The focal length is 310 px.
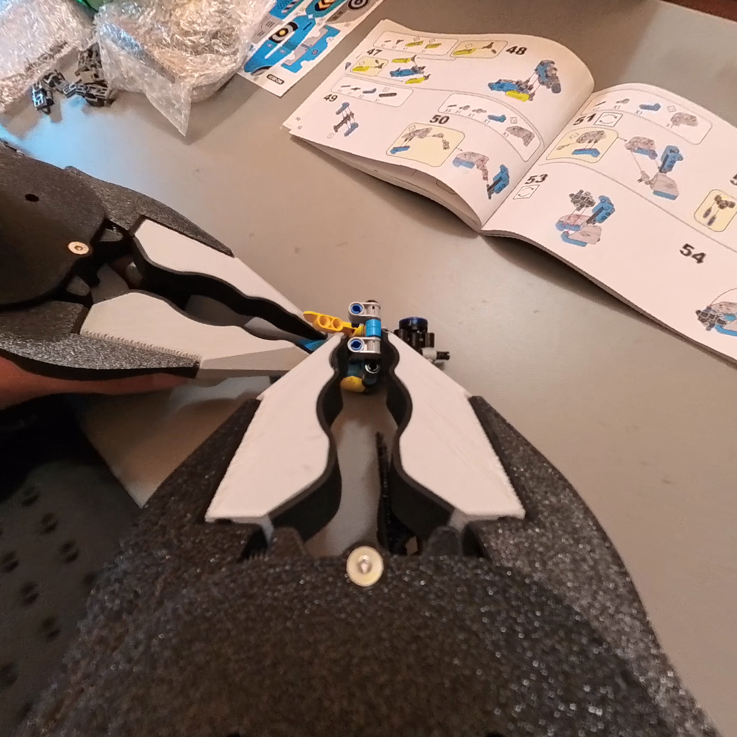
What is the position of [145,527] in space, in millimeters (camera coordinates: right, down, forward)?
(-44, 31, 61)

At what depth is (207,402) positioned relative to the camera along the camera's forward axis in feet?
0.640

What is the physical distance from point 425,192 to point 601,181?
100mm

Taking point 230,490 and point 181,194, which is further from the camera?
point 181,194

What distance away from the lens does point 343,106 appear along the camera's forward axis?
0.771 feet

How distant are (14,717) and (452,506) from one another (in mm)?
226

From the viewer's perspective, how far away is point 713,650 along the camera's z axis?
0.127 m

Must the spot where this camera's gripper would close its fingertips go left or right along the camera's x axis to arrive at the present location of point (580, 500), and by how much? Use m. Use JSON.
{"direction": "right", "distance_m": 0.046}

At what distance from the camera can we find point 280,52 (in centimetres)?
27.5

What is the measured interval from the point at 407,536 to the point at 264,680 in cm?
12.9

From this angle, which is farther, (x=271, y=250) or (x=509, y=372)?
(x=271, y=250)

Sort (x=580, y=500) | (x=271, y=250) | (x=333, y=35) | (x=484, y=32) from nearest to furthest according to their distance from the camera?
(x=580, y=500) < (x=271, y=250) < (x=484, y=32) < (x=333, y=35)

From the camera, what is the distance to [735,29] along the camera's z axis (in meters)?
0.205

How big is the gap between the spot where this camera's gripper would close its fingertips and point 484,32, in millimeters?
278

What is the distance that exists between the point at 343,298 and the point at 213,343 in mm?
89

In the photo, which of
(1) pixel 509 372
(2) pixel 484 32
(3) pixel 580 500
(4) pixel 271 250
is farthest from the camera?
(2) pixel 484 32

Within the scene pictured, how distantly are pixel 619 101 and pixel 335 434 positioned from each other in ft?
0.871

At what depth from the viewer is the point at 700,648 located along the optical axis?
12.8 cm

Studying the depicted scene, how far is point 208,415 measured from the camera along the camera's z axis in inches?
7.59

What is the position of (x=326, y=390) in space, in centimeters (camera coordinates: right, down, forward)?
(-1.3, 0.7, 9.8)

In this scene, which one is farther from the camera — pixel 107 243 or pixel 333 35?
pixel 333 35

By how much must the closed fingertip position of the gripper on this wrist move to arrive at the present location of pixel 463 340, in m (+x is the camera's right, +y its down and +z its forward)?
(0.056, -0.001, 0.028)

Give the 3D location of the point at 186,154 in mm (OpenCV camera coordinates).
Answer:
(-153, -180, 260)

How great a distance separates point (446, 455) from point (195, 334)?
0.118 m

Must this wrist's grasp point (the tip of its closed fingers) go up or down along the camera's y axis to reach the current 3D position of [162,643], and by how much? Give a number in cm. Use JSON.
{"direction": "down", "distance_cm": 5.4}

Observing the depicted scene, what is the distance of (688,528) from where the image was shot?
140 millimetres

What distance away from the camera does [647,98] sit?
185mm
